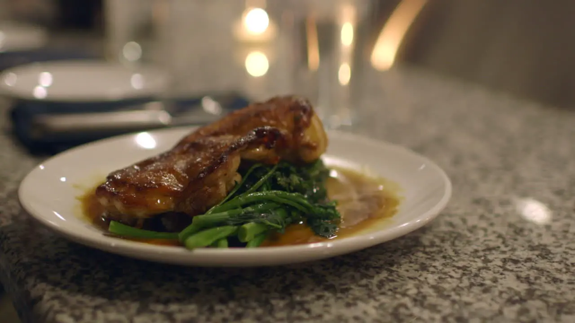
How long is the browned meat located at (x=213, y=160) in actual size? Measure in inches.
5.6

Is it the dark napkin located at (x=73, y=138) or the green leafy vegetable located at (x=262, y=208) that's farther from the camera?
dark napkin

